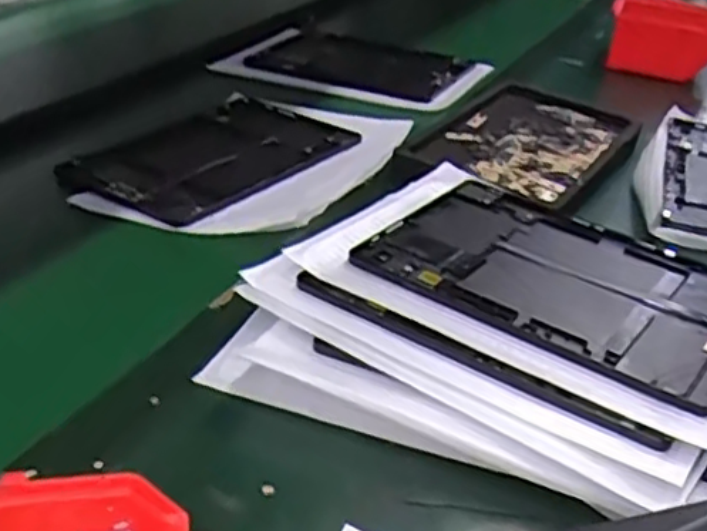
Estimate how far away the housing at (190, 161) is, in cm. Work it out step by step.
Endpoints: (55, 176), (359, 135)
Physical span ≈ 27.6 cm
Apparent span = √((359 − 55)² + (176 − 135)²) = 307 px
Focal length ≈ 830 px
Depth = focal length × physical span ÷ apparent span = 830 × 27.6 ÷ 307 = 74.6 cm
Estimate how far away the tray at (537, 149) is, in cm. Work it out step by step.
Endpoints: (407, 153), (639, 125)
Physical span ≈ 22.0 cm
Apparent span = √((639 − 407)² + (153 − 125)²) = 234 px
Depth = focal length × physical span ÷ apparent span = 830 × 22.0 ÷ 234 = 78.0 cm
